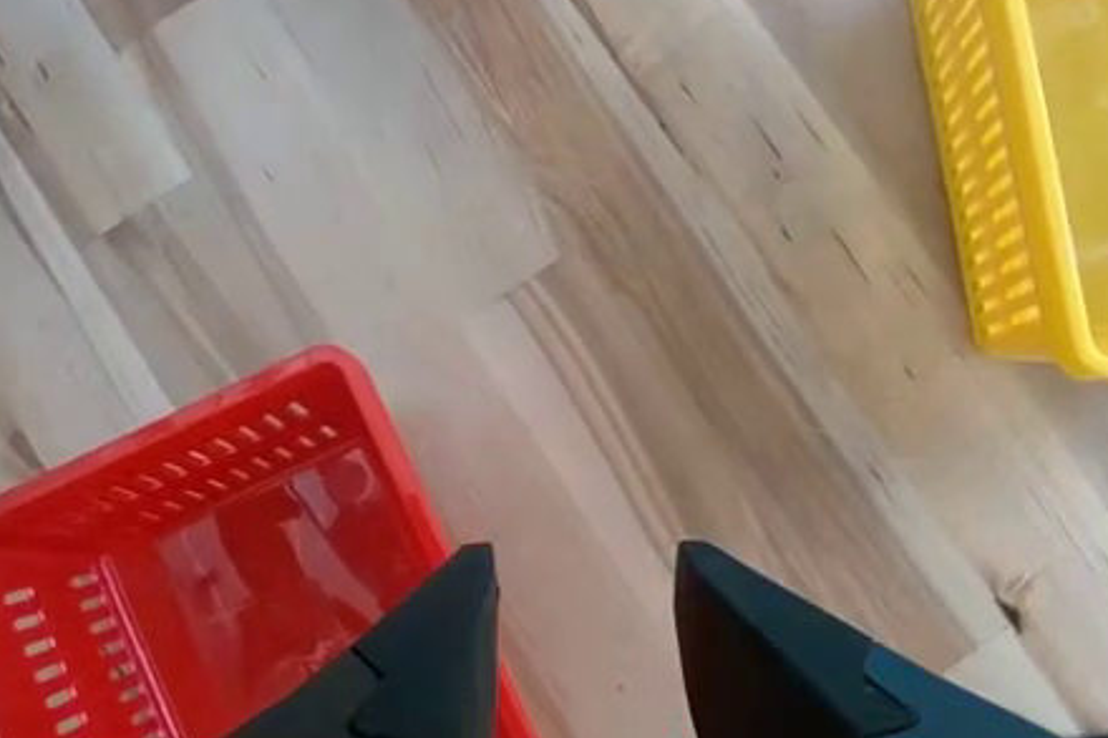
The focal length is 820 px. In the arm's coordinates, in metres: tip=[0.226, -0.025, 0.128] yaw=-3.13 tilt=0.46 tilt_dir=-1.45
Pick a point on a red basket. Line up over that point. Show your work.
Red basket: at (152, 588)
Spot straight below the gripper: (571, 545)
Error right in the picture ~ -0.128 m
Error up in the picture ~ -0.014 m
Picture right, in the arm's axes = (cos(yaw), sin(yaw)) = (cos(-3.13), sin(-3.13)) = (-1.000, -0.012)
Picture up, in the arm's axes = (-sin(yaw), cos(yaw)) = (0.012, -1.000)
Move = error right * picture right + error up * picture up = -0.128 * (-1.000, -0.012) + (-0.014) * (0.012, -1.000) = (0.128, 0.016) m
Goal = tip + move = (0.226, -0.025) + (0.128, 0.016) = (0.354, -0.009) m
Distance to move = sqrt(0.128**2 + 0.016**2) = 0.129 m
Lined up to begin with (within 0.02 m)? 0.129 >= 0.02, so no
